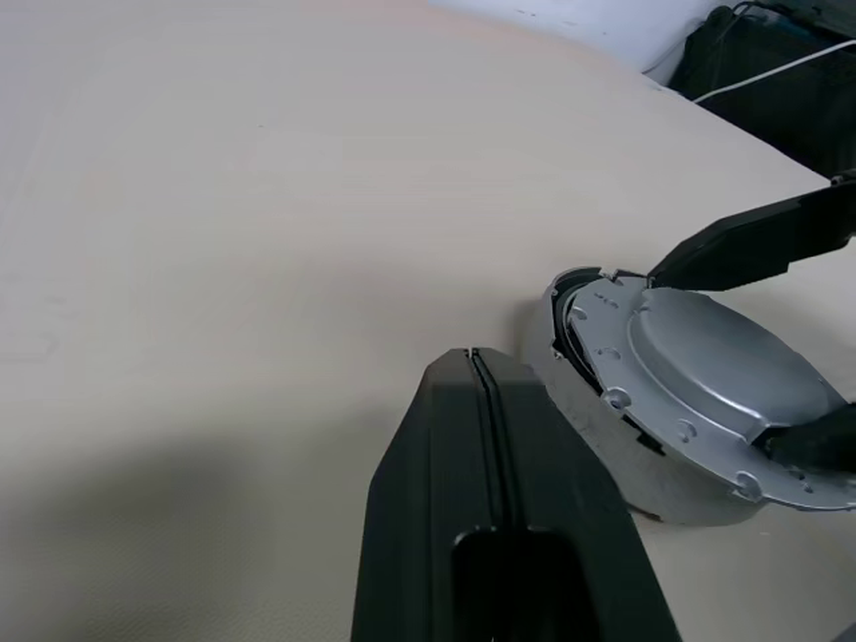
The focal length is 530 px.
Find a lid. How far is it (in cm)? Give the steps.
Pixel: (751, 246)
Edge pixels: (747, 212), (767, 277)
Span in the image = sqrt((767 - 747)**2 + (277 - 212)**2) = 68 px
Physical span ~ 2.5 cm
Depth = focal length * physical span / span in the image = 530 * 2.5 / 68 = 19.5 cm
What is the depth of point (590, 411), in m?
0.148
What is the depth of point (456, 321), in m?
0.180
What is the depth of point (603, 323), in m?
0.164
